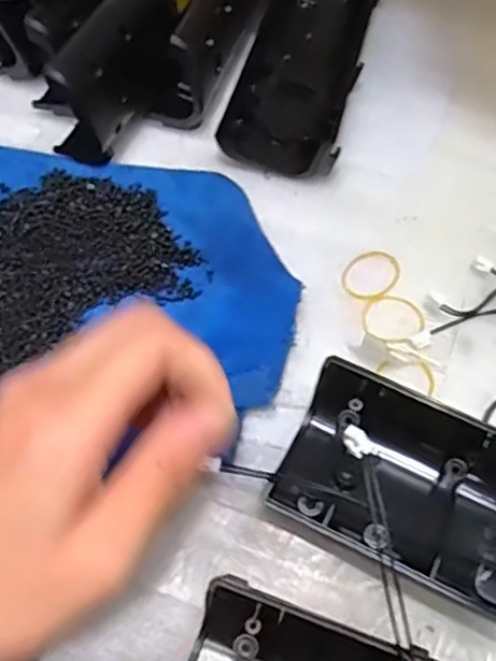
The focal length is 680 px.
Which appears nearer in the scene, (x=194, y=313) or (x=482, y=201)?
(x=194, y=313)

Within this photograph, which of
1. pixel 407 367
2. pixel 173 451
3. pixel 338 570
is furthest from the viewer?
pixel 407 367

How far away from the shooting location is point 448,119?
41.2 centimetres

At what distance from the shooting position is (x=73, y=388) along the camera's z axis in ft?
0.666

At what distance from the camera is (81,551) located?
0.655ft

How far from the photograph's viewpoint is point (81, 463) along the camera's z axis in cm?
19.9

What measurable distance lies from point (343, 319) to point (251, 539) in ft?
0.384

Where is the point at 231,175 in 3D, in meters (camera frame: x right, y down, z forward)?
(-0.009, -0.088, 0.387)

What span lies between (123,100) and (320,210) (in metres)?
0.124

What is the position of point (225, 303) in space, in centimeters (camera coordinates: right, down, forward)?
(-1.1, -1.3, 34.1)

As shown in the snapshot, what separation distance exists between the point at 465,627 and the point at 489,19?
0.392 meters

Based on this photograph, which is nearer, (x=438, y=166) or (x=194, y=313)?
(x=194, y=313)

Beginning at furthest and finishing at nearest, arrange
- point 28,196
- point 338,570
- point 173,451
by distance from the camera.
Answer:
point 28,196, point 338,570, point 173,451

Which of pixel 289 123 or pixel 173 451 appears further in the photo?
pixel 289 123

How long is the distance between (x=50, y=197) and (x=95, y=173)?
3.0cm

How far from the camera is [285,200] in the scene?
15.03 inches

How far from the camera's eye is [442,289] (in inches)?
13.86

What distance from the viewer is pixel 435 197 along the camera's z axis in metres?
0.386

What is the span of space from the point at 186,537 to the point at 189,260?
139 millimetres

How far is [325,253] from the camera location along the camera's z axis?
1.193 feet

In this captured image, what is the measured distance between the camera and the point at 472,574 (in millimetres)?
283

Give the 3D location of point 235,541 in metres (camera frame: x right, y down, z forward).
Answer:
(-0.005, 0.089, 0.295)

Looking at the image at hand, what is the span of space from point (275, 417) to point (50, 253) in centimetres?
14.4
